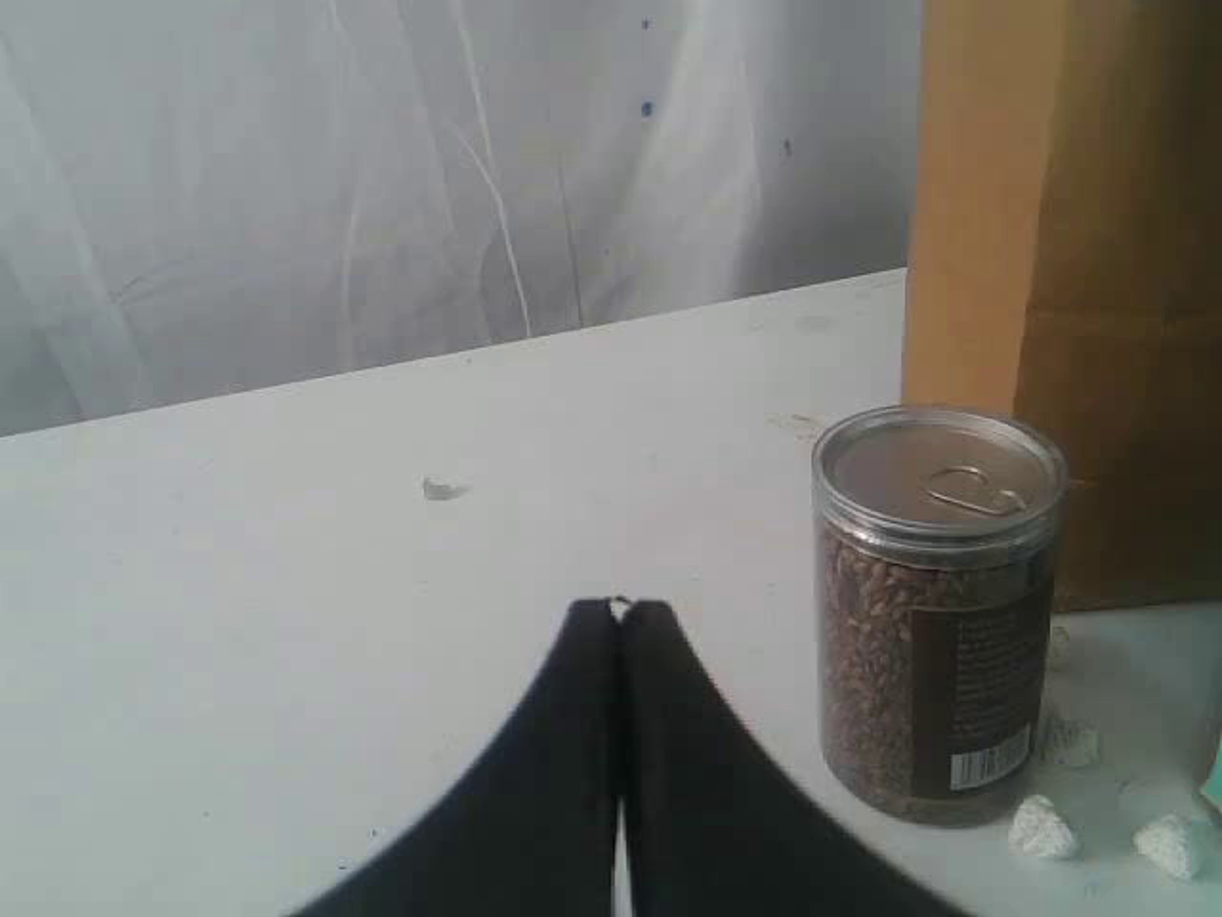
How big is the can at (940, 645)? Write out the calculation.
Actual size ≈ 13.1 cm
Opposite edges: (940, 407), (940, 822)
Apparent size = 822 − 407 = 415 px
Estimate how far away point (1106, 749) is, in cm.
32.1
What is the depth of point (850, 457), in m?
0.288
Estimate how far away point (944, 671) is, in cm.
27.8
